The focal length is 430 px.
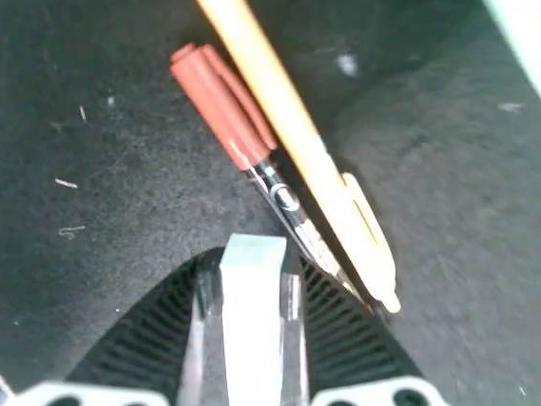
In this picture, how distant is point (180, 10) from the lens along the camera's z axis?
0.133 meters

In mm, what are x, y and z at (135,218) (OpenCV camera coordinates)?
(-51, 6, 165)

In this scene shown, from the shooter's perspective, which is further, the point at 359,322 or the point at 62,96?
the point at 62,96

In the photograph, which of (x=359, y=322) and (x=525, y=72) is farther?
(x=525, y=72)

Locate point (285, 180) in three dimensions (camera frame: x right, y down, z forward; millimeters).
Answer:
(6, -8, 157)

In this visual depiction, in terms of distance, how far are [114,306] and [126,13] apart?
115 millimetres

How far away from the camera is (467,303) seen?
0.182m

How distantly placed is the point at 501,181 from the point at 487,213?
0.014 m

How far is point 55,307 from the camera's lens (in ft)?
0.599

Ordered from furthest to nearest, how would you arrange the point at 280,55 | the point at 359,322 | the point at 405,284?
the point at 405,284 > the point at 280,55 > the point at 359,322

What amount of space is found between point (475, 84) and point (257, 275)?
0.096m

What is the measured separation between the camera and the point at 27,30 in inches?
5.34

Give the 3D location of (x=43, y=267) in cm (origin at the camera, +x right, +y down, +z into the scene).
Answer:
(-9.1, 2.6, 17.4)

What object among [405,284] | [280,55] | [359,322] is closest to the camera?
[359,322]

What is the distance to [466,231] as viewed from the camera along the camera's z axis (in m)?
0.167

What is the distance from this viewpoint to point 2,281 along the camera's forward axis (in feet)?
0.580

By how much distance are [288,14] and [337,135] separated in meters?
0.042

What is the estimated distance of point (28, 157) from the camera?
0.154 m

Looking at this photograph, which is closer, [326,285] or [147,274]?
[326,285]

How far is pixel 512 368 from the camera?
0.198 meters

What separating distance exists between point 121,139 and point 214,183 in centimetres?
3.5

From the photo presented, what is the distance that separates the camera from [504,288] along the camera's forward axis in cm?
17.9

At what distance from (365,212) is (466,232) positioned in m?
0.042
